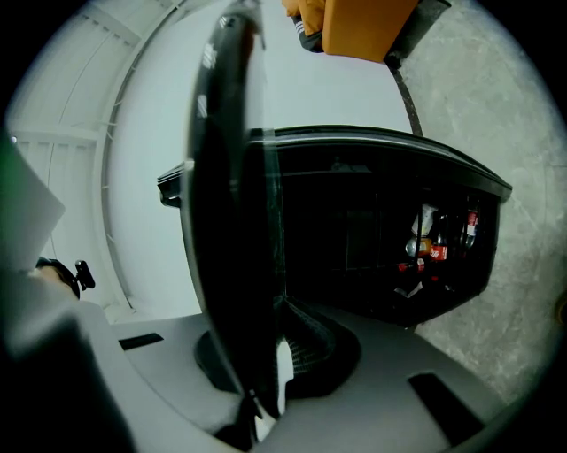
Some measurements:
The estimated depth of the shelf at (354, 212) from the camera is 475 mm.
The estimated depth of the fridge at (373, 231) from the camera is 474 mm.
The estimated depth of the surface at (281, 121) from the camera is 424 mm.
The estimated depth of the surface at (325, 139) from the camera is 157 mm.
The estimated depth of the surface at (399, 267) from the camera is 388 mm.
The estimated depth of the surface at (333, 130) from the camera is 391 mm.
